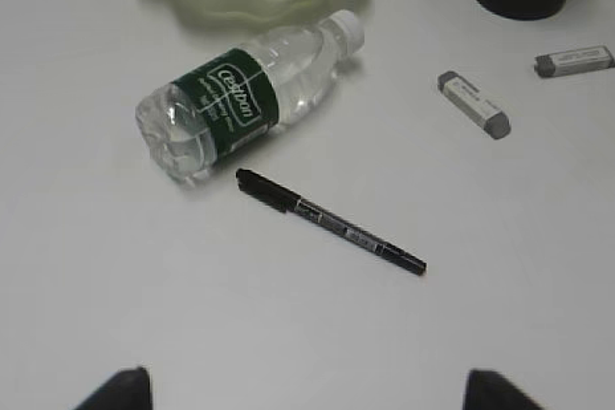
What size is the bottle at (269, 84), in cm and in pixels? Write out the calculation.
Actual size ≈ 17.6 cm
Edges: (150, 149), (364, 34)
Size in the image = √((364 - 150)² + (149 - 34)²) = 243 px
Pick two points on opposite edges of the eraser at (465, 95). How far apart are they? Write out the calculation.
Actual size ≈ 6.6 cm
Edges: (441, 74), (508, 133)
Size in the image = √((508 - 441)² + (133 - 74)²) = 89 px
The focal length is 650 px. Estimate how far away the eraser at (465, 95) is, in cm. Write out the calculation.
Distance from the camera = focal length × actual size / size in the image = 650 × 6.6 / 89 = 48.2 cm
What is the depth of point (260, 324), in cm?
38.4
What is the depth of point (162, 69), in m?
0.505
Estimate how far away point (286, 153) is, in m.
0.457
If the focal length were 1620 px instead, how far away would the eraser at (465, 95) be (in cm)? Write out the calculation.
Distance from the camera = focal length × actual size / size in the image = 1620 × 6.6 / 89 = 120.1 cm
